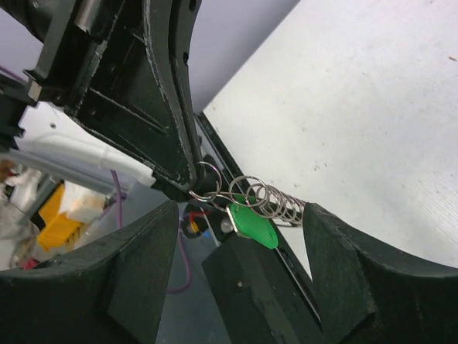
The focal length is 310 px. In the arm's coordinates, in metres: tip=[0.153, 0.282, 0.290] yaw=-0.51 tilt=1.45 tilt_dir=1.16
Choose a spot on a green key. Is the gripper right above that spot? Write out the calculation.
Green key: pixel (250, 225)
Spot straight below the gripper: (400, 293)
Error right in the image ≈ -0.020 m
Error up in the image ≈ 0.007 m
Image right, in the arm's axes = (cos(yaw), sin(yaw)) = (cos(-0.51), sin(-0.51)) = (0.873, -0.488)
Image up, in the arm's axes = (-sin(yaw), cos(yaw)) = (0.488, 0.873)
Move = error right · image right + error up · image up = -0.020 · (0.873, -0.488) + 0.007 · (0.488, 0.873) = (-0.014, 0.016) m
Target = tip + move = (0.153, 0.282) + (-0.014, 0.016) = (0.139, 0.298) m
Length of the move = √((-0.014)² + 0.016²) = 0.021 m
Lined up (within 0.02 m)? 0.021 ≥ 0.02, so no
